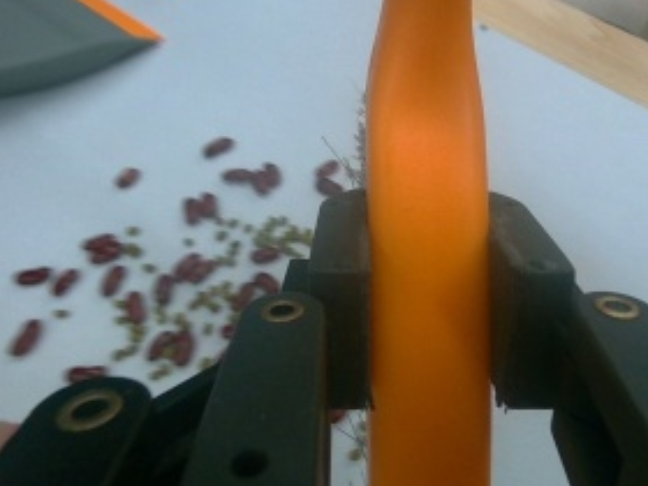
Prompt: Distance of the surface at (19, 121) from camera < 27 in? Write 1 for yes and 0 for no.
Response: 1

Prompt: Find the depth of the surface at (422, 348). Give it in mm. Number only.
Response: 75

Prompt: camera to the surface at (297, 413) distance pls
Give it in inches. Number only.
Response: 2.1

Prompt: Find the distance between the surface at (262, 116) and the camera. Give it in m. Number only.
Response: 0.311

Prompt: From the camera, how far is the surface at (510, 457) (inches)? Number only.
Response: 7.9

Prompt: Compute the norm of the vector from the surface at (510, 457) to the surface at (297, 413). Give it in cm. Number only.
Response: 18.2

